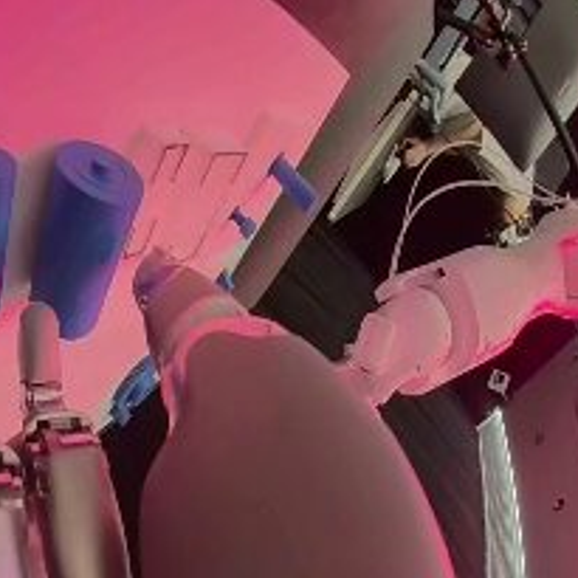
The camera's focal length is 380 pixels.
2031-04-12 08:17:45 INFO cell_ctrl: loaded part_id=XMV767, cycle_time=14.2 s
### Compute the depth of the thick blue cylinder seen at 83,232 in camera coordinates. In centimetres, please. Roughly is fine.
11

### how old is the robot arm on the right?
can't tell from the photo

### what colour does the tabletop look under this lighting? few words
bright pink

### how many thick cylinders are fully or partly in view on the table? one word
Two

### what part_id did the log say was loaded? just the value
XMV767

